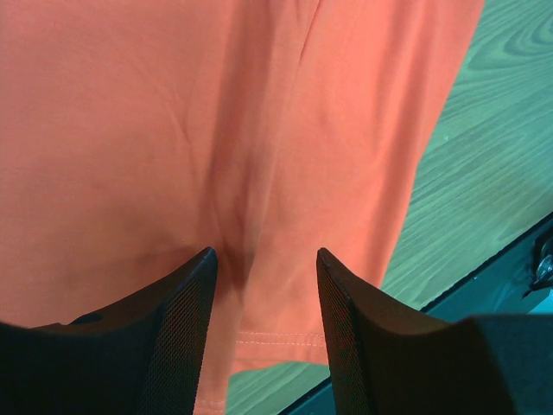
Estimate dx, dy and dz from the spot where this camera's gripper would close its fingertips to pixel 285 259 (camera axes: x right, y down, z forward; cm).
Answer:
(1.0, 0.8, 3.8)

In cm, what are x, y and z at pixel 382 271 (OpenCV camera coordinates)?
(7.0, 4.0, 22.8)

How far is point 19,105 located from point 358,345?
0.409 ft

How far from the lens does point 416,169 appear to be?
219mm

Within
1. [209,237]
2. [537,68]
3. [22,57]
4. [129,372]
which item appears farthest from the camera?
[537,68]

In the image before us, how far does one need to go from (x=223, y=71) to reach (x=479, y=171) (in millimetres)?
214

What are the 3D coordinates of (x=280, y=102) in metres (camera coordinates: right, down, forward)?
(0.001, -0.049, 0.151)

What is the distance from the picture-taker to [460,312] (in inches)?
12.80

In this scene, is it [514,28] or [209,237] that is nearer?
[209,237]

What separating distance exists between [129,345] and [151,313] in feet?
0.050

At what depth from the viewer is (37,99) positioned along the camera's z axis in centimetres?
11.0

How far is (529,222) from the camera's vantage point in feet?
1.091

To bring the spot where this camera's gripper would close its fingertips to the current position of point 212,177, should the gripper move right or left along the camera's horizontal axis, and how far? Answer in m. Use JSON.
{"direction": "left", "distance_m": 0.023}

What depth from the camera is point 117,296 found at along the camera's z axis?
5.66 inches

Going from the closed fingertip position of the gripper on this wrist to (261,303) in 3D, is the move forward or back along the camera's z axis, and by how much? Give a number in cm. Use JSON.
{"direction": "forward", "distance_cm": 4.1}

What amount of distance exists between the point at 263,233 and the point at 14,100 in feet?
0.369

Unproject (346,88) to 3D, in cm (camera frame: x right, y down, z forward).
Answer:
(3.4, -6.2, 17.0)

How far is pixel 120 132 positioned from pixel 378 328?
0.367 ft

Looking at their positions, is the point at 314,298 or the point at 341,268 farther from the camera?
the point at 314,298

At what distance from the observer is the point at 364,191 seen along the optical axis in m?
0.199

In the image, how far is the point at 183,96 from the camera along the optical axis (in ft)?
0.435

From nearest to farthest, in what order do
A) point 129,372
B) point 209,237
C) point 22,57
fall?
point 129,372
point 22,57
point 209,237

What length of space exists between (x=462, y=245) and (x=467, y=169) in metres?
0.072

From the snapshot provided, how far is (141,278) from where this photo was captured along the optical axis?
0.483 feet

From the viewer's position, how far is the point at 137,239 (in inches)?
5.57

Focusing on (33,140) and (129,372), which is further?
(33,140)

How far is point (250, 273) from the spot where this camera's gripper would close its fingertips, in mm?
34
